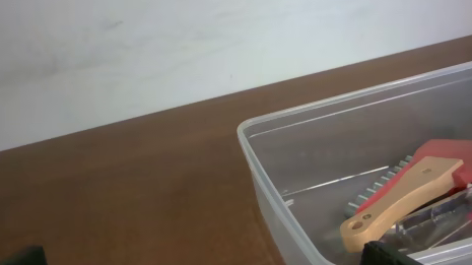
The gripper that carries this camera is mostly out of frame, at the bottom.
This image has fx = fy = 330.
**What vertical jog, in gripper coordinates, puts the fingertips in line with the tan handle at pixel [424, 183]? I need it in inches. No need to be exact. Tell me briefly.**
You'd move 3 in down.

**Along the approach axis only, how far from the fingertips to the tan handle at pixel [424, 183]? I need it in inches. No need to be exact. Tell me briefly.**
It's 7 in.

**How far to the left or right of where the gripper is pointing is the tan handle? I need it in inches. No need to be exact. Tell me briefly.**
It comes to 8 in to the right.

